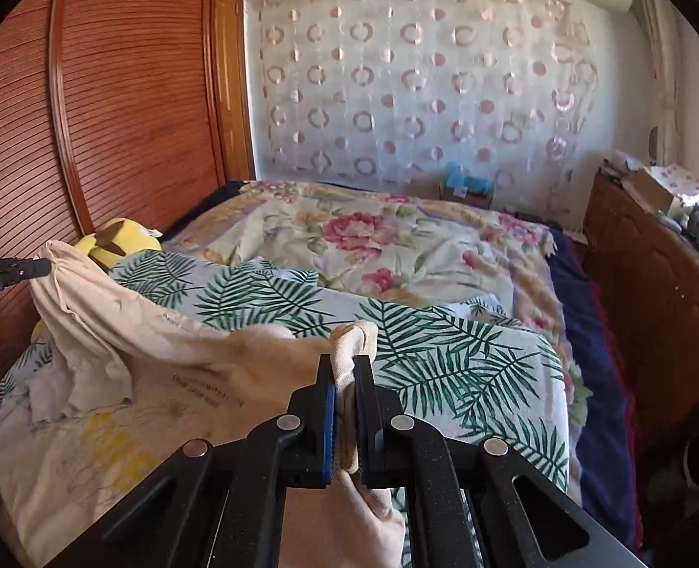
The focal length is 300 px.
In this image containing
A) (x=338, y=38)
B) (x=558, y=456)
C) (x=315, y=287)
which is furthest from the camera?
(x=338, y=38)

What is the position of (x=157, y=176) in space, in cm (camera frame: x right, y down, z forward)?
(-68.3, -38.6, 87.7)

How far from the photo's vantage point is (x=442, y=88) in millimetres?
1458

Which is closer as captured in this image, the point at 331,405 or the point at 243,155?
the point at 331,405

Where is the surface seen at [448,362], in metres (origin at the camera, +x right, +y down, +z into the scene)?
(0.090, 0.071, 0.258)

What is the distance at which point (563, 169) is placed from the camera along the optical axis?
1.419 m

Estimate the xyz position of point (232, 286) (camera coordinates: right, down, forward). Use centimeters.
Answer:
(-14.4, 0.3, 35.5)

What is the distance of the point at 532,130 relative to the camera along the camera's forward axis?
1378mm

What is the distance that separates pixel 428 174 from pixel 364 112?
56.7 centimetres

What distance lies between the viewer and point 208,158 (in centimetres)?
110.1

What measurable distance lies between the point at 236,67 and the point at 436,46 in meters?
1.292

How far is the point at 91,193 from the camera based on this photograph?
636mm

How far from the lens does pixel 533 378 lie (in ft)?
0.774

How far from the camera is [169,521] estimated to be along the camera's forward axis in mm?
39

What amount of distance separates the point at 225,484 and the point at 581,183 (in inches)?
83.83

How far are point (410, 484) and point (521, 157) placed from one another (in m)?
1.946

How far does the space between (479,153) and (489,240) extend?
93.8cm

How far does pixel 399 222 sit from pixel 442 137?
949 millimetres

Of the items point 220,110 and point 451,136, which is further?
point 451,136

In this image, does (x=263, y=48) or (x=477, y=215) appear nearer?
(x=477, y=215)

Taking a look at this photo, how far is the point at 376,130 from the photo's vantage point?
173.8cm

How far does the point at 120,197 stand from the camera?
0.749 meters

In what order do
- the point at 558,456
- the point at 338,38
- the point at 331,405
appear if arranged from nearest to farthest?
the point at 331,405
the point at 558,456
the point at 338,38
